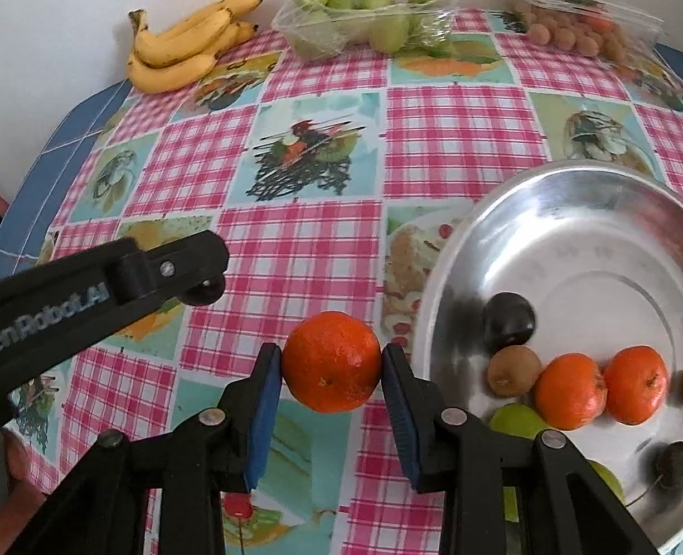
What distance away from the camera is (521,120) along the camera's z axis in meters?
0.22

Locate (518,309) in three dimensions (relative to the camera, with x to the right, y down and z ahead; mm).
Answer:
(86, 16, 149)

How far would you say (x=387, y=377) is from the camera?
10.8cm

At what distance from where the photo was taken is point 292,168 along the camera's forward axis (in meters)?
0.25

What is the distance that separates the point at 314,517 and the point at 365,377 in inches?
3.91

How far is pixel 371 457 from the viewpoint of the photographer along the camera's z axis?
15.6 cm

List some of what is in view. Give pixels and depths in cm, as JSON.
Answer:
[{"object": "shallow metal bowl", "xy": [608, 193], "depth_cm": 16.1}, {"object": "orange mandarin", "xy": [332, 361], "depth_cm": 11.4}]

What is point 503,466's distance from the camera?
65mm

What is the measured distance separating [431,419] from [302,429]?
4.34 inches

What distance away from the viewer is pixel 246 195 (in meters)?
0.25

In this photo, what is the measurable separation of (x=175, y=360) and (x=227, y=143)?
0.638 ft

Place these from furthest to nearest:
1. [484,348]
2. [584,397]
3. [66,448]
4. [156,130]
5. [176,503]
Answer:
[156,130] > [66,448] > [484,348] > [584,397] > [176,503]

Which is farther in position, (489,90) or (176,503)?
(489,90)

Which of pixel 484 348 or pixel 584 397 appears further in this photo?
pixel 484 348

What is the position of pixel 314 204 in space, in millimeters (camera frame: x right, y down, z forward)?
(-18, -50, 229)

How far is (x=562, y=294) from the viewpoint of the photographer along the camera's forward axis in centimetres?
16.6

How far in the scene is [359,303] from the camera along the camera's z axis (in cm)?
19.4

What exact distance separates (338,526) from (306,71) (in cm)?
37.8
